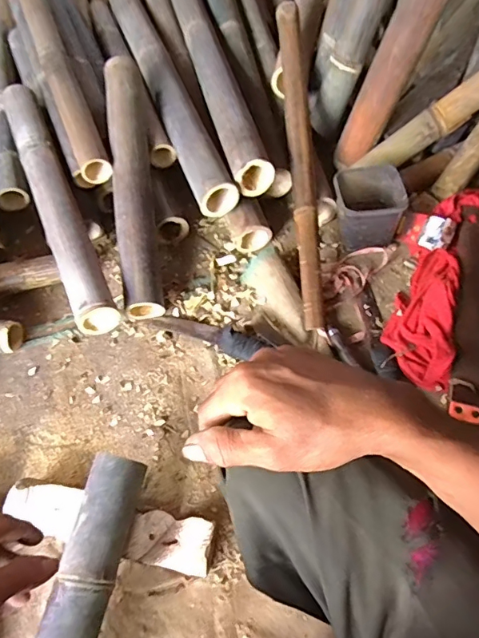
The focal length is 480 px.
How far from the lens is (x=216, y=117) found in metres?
0.961

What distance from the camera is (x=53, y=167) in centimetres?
93.3

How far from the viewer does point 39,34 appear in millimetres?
1063

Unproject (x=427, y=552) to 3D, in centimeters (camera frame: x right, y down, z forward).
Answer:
(12.9, 16.0, 31.6)

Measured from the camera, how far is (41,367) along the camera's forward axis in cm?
85.1

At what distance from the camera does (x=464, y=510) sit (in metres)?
0.310

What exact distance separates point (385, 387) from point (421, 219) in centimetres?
67.2

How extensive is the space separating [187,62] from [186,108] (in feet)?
0.757

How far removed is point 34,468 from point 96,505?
0.200 m

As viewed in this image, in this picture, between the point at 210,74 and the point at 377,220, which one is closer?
the point at 377,220

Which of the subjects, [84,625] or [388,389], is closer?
[388,389]

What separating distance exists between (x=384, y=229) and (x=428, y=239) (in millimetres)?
94

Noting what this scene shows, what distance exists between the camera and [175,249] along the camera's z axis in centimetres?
97.4

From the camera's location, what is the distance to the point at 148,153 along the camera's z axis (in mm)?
948

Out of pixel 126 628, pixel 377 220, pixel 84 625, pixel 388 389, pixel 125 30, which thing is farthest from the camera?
pixel 125 30

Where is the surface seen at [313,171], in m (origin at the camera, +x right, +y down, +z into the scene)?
(0.136, -0.270, 0.892)

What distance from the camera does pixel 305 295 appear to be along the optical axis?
2.725 ft

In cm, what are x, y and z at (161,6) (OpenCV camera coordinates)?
(-19.0, -76.3, 122.5)

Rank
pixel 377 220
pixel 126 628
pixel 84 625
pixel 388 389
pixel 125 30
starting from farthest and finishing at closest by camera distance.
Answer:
pixel 125 30 → pixel 377 220 → pixel 126 628 → pixel 84 625 → pixel 388 389

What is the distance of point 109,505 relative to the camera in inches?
24.15

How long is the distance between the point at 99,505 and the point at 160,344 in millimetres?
313

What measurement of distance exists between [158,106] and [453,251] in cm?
65.5

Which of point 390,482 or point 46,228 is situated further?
point 46,228
